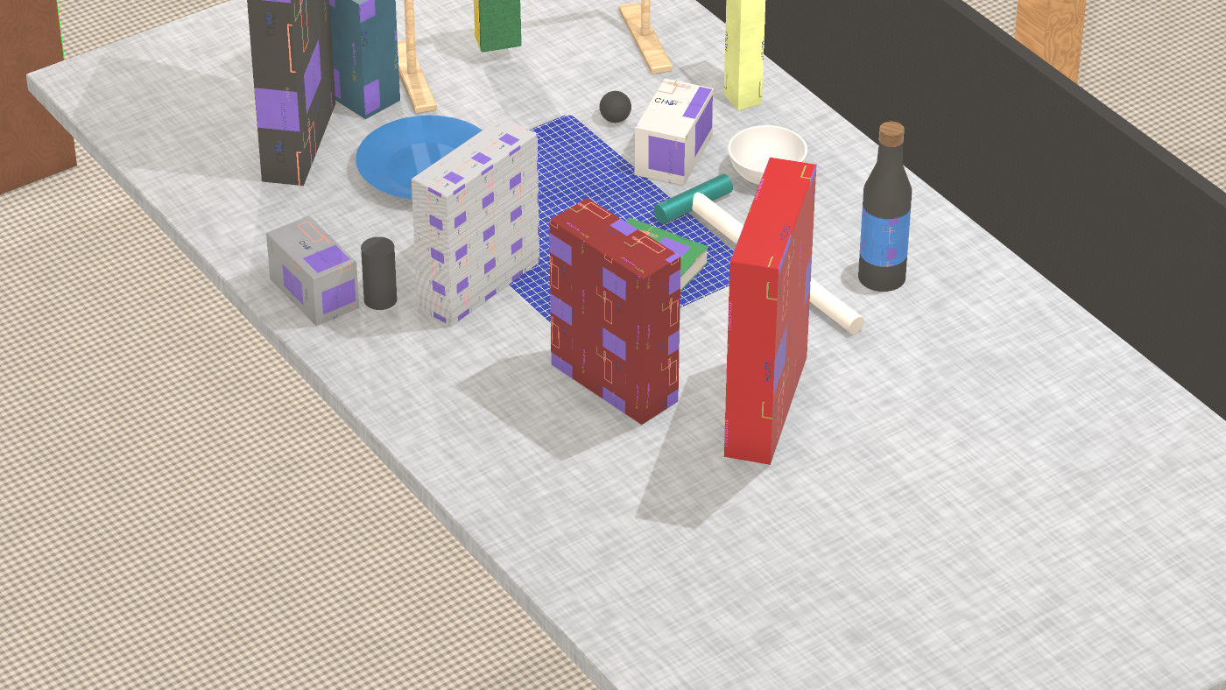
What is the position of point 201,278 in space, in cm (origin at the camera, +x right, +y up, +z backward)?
(-68.2, 11.0, -558.1)

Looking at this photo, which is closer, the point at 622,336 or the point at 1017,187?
the point at 622,336

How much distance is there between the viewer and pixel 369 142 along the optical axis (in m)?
4.440

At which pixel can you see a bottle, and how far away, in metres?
(885, 215), 4.152 metres

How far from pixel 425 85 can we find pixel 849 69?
0.577 m

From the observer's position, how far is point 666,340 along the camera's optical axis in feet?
13.066

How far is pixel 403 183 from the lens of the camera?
439.3 centimetres

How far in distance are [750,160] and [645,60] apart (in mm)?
267

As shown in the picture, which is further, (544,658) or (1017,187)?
(544,658)

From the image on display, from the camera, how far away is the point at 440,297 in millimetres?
4157

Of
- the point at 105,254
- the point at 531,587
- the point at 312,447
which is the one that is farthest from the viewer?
the point at 105,254

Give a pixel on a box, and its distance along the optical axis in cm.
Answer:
(673, 131), 435.6 cm

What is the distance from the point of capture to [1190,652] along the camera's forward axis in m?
3.737

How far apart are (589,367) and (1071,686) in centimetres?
73.0

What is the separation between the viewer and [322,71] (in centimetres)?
443.6

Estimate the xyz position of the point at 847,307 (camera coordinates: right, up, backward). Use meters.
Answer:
(0.290, 0.046, -4.163)

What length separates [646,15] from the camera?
4617 millimetres

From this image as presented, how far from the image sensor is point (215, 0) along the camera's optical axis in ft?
20.392

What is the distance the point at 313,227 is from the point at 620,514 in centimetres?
59.3
